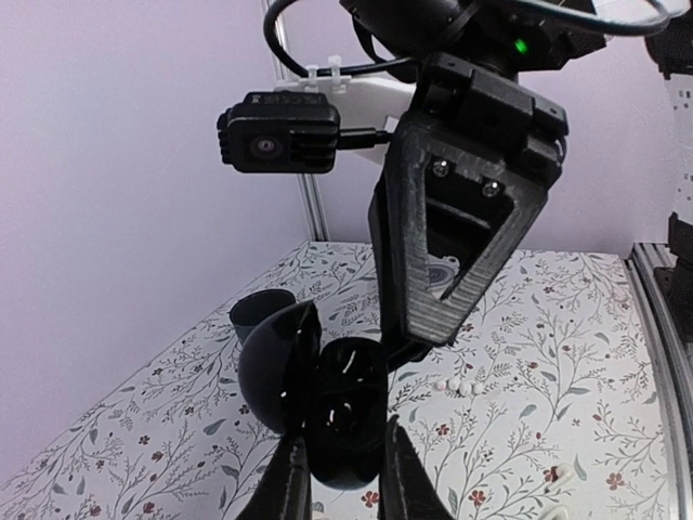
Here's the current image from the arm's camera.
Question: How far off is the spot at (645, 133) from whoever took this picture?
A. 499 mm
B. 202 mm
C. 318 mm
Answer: A.

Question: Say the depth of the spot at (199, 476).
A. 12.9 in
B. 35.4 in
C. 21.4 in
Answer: A.

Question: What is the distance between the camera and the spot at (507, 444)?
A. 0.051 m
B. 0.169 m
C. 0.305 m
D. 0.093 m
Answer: C.

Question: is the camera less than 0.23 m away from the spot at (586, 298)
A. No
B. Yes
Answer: A.

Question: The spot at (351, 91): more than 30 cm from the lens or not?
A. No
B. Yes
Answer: A.

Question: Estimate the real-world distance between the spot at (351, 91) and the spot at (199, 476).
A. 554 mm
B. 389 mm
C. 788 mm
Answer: B.

